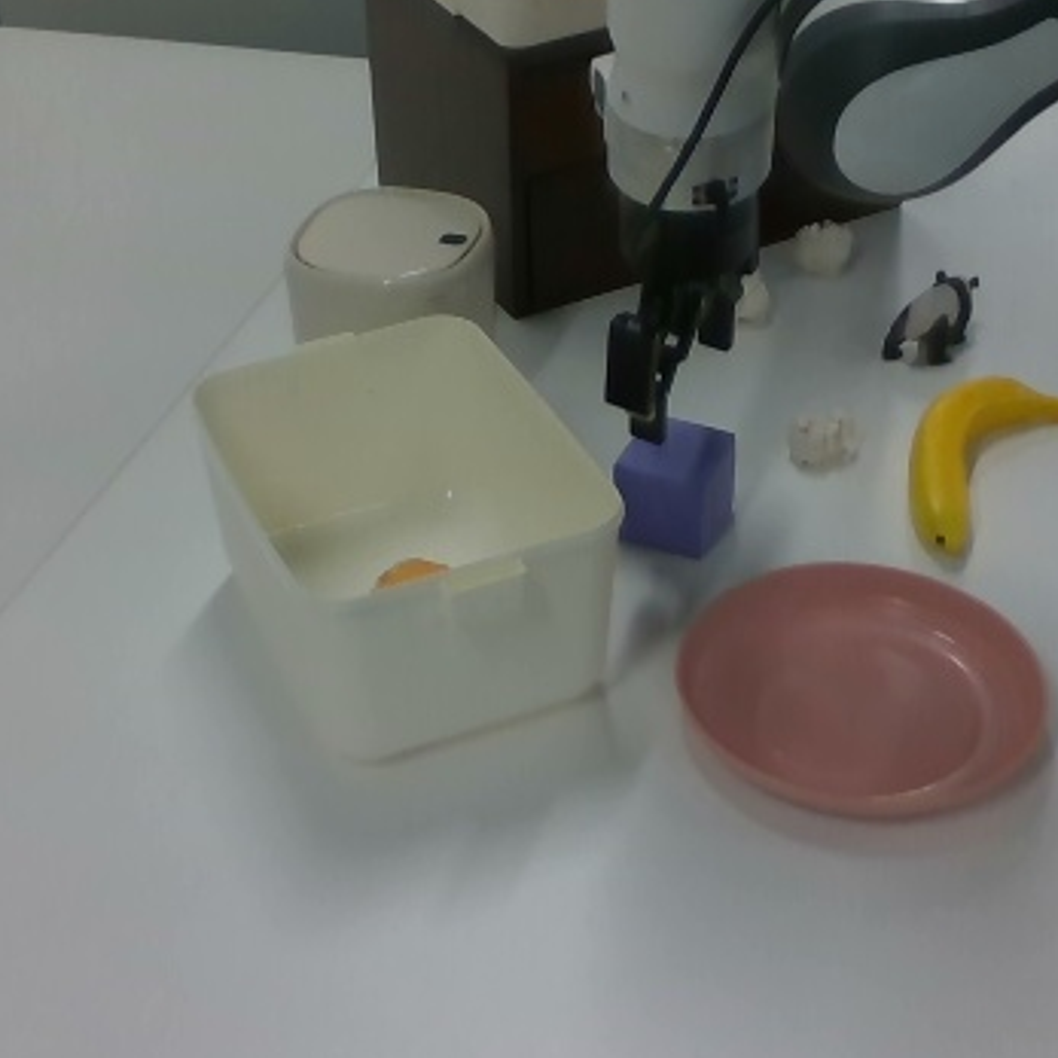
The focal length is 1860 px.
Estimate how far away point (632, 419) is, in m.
1.08
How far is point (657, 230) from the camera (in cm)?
100.1
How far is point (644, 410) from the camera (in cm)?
104.7
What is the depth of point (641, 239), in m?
1.01
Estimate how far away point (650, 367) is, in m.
1.03
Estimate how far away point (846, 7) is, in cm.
84.3
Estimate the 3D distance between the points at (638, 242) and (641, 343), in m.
0.06
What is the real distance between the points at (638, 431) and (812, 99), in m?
0.29
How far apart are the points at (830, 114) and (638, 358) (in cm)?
22.2
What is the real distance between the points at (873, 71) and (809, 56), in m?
0.04
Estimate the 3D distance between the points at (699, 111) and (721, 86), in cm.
1.6
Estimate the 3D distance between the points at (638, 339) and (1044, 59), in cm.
27.5
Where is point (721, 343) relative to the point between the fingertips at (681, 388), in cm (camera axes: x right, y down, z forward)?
2.7, -2.9, 1.9
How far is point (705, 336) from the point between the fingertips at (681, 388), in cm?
4.5
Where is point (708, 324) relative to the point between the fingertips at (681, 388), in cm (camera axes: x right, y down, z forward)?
1.9, -4.0, 1.5
